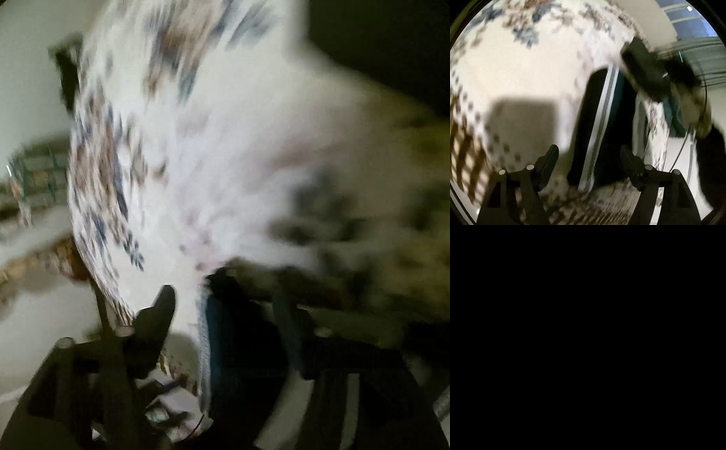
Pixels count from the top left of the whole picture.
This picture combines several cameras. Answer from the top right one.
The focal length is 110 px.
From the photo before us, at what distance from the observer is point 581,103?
201 millimetres

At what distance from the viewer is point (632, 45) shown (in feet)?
1.120

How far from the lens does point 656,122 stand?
22.60 inches

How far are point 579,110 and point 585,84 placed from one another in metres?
0.058

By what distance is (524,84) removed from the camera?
0.130 m

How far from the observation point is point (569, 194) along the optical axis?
0.519 ft

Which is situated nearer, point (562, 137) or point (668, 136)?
point (562, 137)

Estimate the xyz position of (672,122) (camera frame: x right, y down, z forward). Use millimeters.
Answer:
(792, 58, 785)

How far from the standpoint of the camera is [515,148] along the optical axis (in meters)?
0.115

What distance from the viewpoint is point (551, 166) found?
83 millimetres

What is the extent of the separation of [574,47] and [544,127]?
18.2cm

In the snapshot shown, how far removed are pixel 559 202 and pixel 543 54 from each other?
0.268 meters

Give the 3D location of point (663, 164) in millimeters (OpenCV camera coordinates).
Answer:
(705, 450, 738)

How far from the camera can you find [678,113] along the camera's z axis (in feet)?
2.313

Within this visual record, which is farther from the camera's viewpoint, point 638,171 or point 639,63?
point 639,63

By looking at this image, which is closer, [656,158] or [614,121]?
[614,121]

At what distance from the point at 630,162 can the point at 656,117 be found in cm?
65.1
